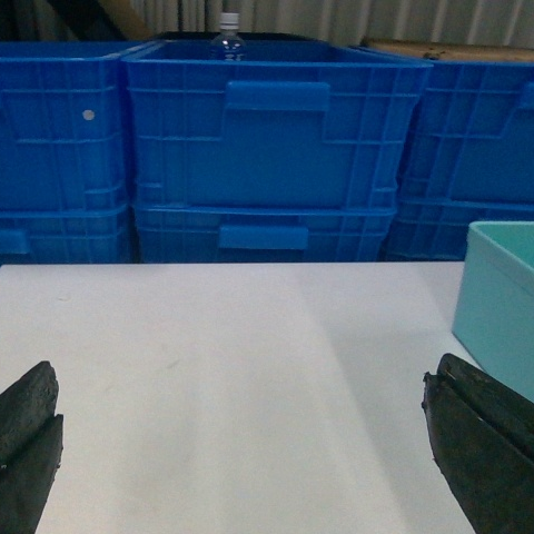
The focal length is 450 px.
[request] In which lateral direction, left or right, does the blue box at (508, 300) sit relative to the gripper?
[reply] right
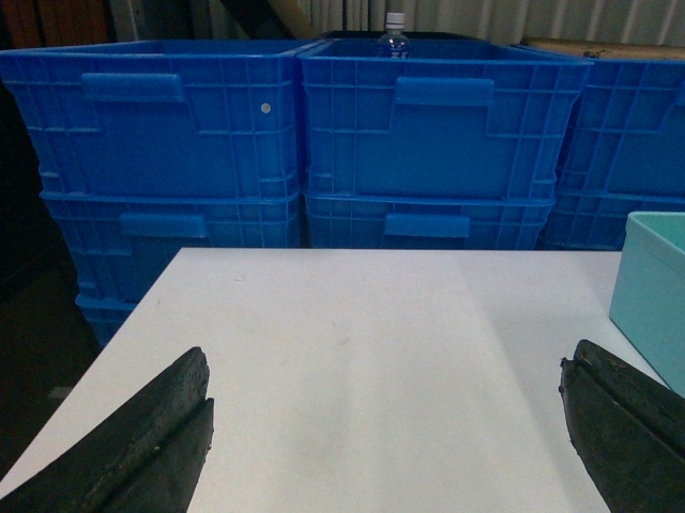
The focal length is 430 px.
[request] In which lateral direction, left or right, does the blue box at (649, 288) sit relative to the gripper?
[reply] right
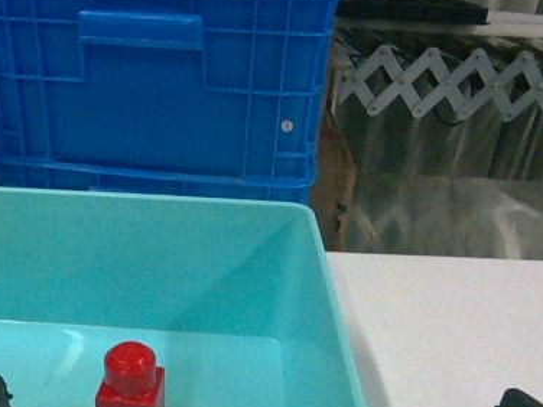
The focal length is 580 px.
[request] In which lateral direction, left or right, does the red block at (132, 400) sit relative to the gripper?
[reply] left
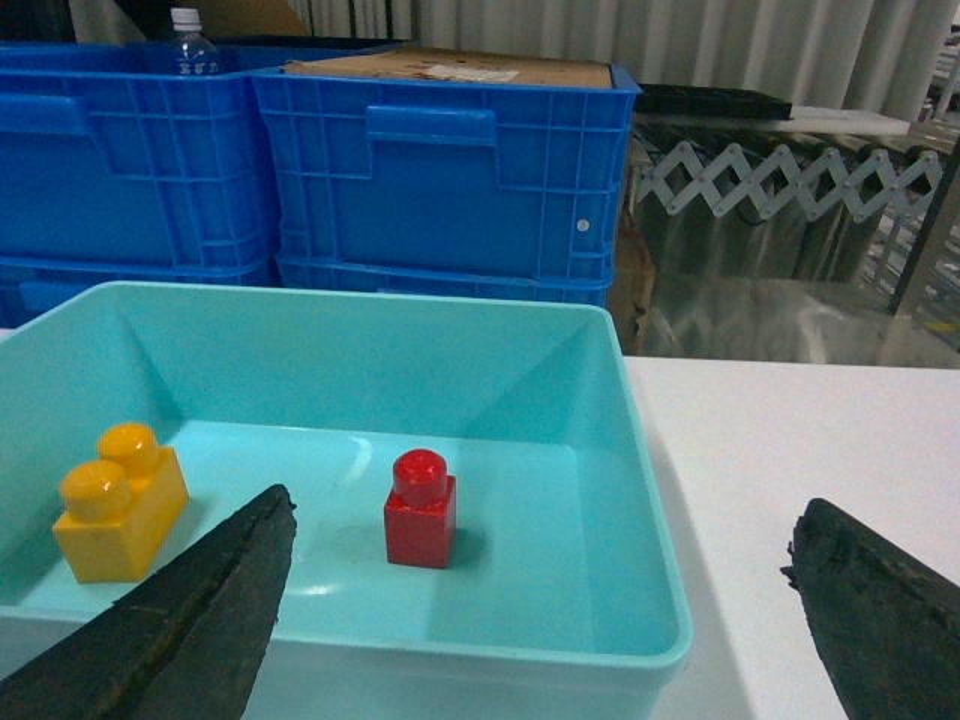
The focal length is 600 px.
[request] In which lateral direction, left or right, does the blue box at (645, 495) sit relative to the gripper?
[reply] right
